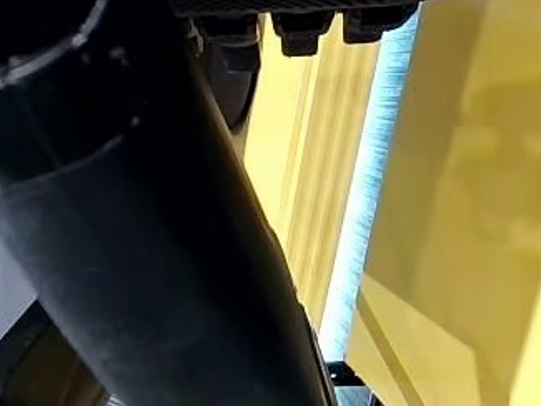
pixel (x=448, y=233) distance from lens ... 76 centimetres
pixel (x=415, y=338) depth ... 81 centimetres
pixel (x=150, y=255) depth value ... 7 centimetres
